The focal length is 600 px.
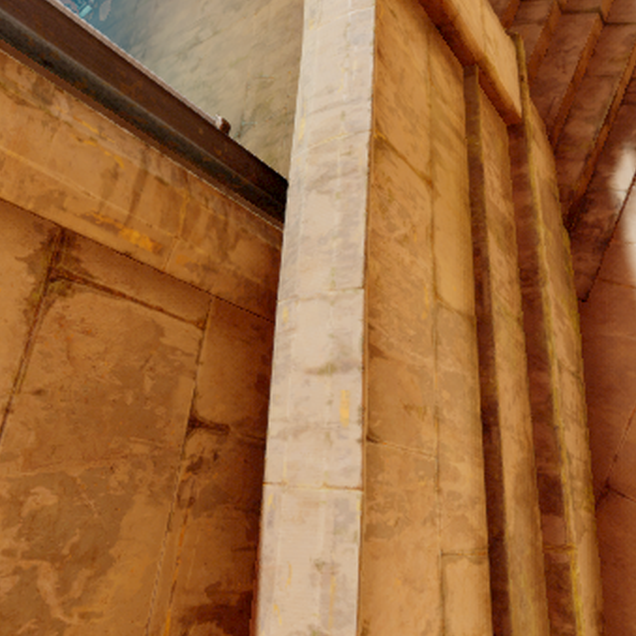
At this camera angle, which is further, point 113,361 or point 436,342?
point 436,342

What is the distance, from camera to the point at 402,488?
206 centimetres

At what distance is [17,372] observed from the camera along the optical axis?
1487 mm

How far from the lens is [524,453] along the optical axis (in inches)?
123

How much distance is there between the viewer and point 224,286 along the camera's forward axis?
6.54 ft

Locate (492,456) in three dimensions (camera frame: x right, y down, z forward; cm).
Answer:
(72, 57, 270)

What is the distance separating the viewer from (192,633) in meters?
1.97

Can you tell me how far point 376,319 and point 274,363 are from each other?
1.21ft

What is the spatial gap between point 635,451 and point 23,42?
4.19 m

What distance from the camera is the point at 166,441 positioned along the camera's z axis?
1891 mm

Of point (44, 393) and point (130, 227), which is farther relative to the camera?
point (130, 227)

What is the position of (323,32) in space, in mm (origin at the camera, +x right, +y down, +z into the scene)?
(19, -1166, 2334)

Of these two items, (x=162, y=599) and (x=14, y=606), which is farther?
(x=162, y=599)

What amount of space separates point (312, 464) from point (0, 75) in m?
1.34

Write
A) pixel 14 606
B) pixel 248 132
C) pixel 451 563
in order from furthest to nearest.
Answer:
pixel 248 132
pixel 451 563
pixel 14 606

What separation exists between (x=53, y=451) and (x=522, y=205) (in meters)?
2.99

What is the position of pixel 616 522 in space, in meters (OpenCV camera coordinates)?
(1.82, 1.23, 4.07)

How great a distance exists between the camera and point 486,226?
9.84ft

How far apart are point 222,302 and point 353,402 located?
1.99 ft

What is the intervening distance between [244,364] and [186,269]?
1.62ft

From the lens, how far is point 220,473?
209 centimetres

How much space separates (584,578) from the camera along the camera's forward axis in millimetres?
3676

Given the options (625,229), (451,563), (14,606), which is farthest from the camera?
(625,229)
